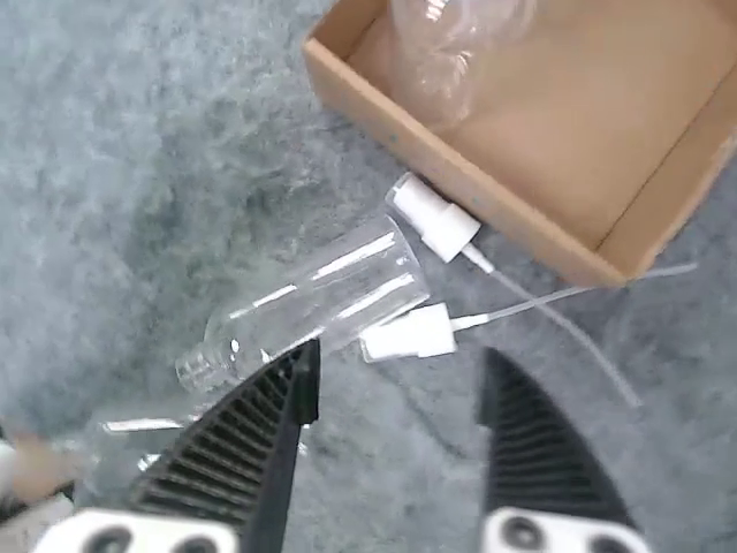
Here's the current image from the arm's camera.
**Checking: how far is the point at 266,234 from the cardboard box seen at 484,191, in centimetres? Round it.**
11

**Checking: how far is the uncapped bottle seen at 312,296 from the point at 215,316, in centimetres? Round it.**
5

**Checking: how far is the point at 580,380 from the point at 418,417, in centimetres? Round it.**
8

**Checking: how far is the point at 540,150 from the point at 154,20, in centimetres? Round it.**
20

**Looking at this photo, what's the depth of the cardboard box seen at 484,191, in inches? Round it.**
8

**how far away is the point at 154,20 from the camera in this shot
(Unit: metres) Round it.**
0.26

